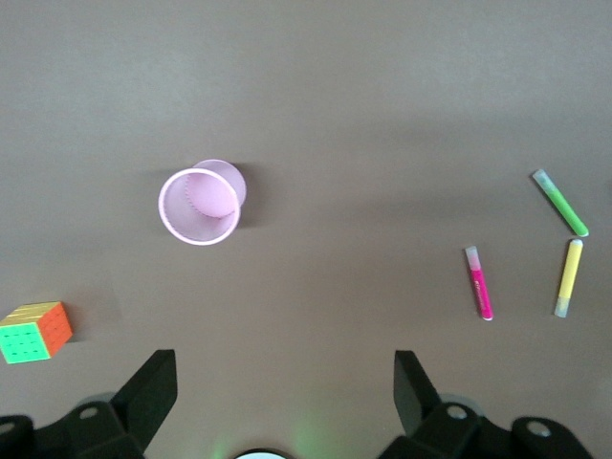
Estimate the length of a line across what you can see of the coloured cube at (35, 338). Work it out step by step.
Actual size ≈ 8.4 cm
Edge pixels: (31, 304), (38, 360)
Size in the image = √((38 − 31)² + (360 − 304)²) = 56 px
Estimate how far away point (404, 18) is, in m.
0.45
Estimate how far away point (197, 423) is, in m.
0.64
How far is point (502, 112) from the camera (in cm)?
49.4
